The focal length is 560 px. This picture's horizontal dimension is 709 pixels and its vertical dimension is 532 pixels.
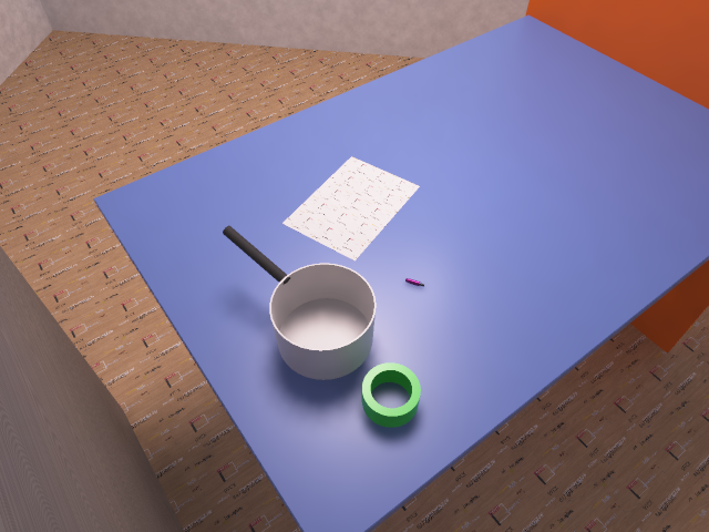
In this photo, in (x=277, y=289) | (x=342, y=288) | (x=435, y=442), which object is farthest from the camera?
(x=342, y=288)

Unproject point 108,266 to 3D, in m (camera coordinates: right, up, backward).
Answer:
(-1.094, -0.002, -2.465)

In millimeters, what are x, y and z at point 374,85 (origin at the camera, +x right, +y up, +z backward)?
(63, 551, -1700)

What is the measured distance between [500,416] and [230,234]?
62.7 centimetres

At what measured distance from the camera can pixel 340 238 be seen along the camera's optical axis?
1.302 m

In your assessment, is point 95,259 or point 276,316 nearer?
point 276,316

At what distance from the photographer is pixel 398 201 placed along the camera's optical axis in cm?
138.2

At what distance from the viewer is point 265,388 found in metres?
1.060

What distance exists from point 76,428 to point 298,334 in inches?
17.17

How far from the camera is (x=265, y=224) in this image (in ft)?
4.369

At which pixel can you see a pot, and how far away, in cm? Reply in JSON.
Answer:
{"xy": [318, 315], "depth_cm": 116.1}

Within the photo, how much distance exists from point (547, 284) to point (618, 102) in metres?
0.766

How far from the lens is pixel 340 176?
4.720 feet

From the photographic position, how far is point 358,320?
115.2 centimetres

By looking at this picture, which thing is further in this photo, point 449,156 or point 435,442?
point 449,156

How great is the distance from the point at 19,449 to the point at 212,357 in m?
0.494

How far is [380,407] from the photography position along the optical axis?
0.984 m

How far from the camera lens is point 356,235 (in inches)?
51.52
